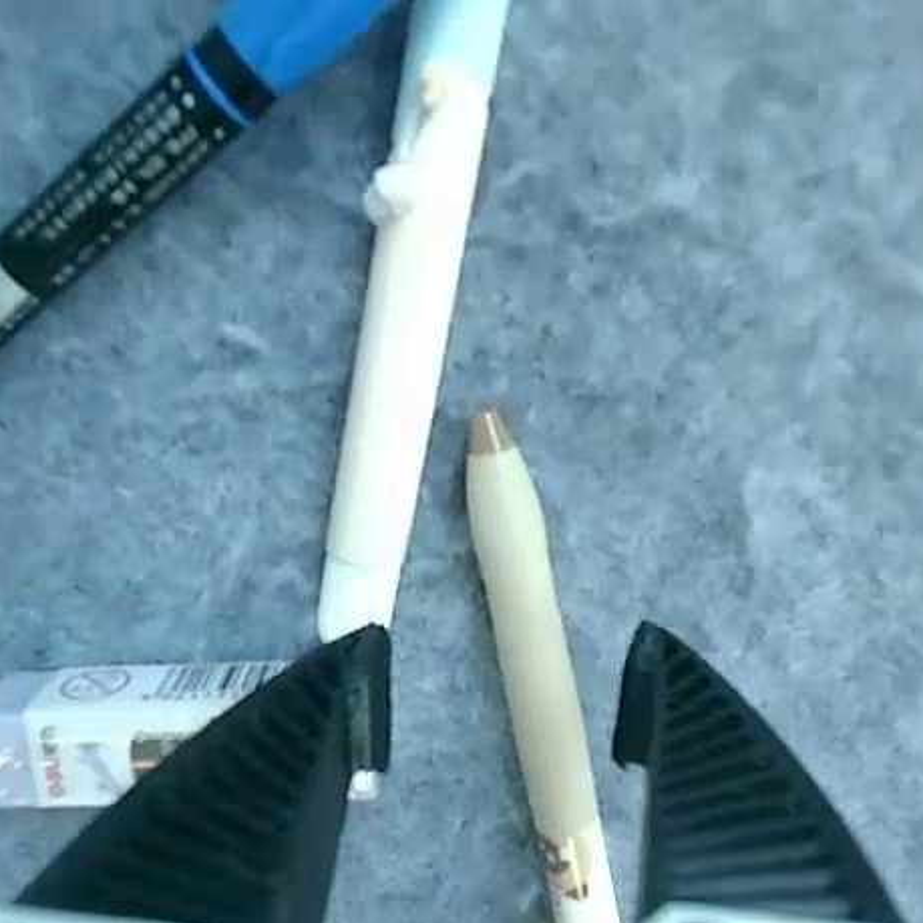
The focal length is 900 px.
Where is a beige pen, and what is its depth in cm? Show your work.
Pixel: (505, 517)
Edge pixels: (507, 697), (576, 684)
Size in pixels = √((576 − 507)² + (697 − 684)²) = 70 px
Real size ≈ 1.1 cm
Depth = focal length × real size / size in pixels = 900 × 1.1 / 70 = 14.1 cm
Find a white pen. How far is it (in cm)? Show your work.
Pixel: (421, 192)
Edge pixels: (365, 311), (450, 327)
Size in pixels = √((450 − 365)² + (327 − 311)²) = 86 px
Real size ≈ 1.2 cm
Depth = focal length × real size / size in pixels = 900 × 1.2 / 86 = 12.6 cm
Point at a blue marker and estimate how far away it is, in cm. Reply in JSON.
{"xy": [264, 49], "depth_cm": 10.7}
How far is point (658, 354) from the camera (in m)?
0.134
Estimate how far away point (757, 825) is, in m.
0.090
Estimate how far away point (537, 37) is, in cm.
12.3
